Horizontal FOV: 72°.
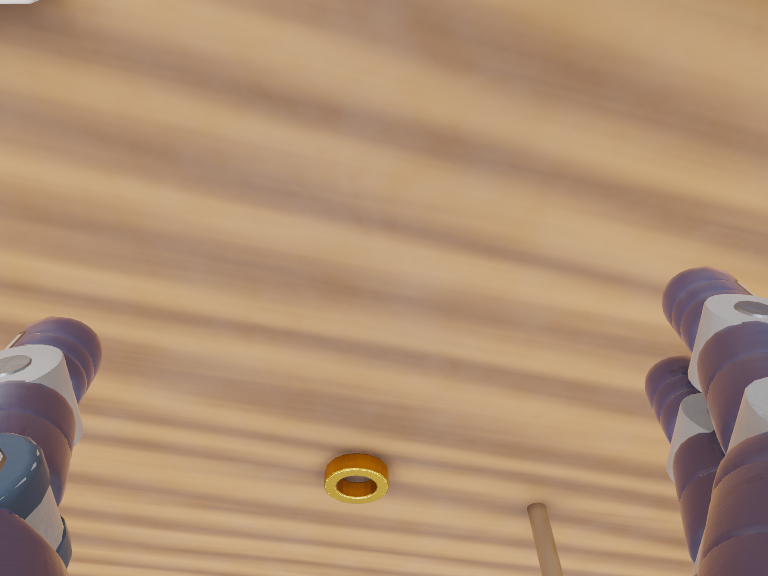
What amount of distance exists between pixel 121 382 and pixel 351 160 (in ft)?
0.731

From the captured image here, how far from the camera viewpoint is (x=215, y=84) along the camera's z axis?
230 mm

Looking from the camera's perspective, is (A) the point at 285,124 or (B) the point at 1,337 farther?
(B) the point at 1,337

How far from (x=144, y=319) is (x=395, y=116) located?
0.629ft

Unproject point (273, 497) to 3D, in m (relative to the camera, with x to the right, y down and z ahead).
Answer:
(-0.092, 0.174, 0.441)

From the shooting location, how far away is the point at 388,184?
260 mm

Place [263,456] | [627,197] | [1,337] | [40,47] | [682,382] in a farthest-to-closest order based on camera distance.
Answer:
[263,456] > [1,337] > [627,197] > [40,47] > [682,382]

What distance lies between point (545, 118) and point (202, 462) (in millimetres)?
344

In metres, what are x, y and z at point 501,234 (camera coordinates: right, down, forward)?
(0.062, -0.028, 0.279)

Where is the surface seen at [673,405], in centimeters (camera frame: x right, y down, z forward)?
(6.3, 2.6, 11.6)

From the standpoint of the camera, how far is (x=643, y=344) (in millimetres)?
330

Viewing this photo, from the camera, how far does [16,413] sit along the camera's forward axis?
89 millimetres

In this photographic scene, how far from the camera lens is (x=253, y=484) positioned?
0.428m

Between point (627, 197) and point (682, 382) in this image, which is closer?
point (682, 382)

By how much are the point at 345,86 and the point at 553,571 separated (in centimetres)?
37.9

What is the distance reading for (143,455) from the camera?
1.320 ft

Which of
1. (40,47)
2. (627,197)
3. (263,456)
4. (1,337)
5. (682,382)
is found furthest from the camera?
(263,456)

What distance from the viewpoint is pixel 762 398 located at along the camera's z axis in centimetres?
7.0

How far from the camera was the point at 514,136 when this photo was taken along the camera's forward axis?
0.804 feet

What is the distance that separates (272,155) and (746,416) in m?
0.221

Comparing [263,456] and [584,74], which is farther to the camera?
[263,456]

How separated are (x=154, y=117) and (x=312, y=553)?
16.69 inches

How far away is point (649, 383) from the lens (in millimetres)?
128
